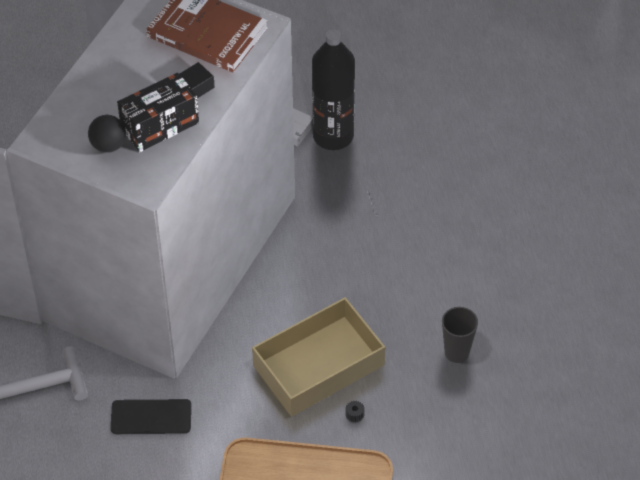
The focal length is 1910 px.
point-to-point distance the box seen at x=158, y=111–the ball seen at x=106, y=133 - 0.10 metres
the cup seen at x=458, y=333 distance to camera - 3.73 metres
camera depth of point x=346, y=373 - 3.66 metres
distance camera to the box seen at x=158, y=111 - 3.31 metres
